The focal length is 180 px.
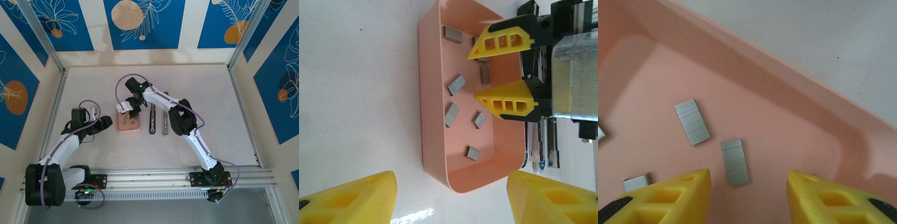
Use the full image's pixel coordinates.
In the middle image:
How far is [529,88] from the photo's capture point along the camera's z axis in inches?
7.23

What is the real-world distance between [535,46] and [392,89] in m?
0.126

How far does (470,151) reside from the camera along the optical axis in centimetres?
21.7

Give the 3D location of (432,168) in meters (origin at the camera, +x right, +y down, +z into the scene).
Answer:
(-0.014, 0.050, 0.162)

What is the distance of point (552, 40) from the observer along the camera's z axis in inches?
5.60

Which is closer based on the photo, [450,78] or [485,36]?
[485,36]

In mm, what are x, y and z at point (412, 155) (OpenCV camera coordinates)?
(-35, 42, 174)

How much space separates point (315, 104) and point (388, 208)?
9.2cm

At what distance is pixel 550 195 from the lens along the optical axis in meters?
0.070

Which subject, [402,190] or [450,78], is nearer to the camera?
[402,190]

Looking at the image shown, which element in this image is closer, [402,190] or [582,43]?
[582,43]

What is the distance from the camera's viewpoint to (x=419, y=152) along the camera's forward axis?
7.06 inches

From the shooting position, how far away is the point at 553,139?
0.329 m

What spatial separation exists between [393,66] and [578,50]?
0.453ft

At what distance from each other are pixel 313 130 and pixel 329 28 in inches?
2.97

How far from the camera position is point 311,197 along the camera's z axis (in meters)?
0.067

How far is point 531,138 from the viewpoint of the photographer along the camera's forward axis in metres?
0.285
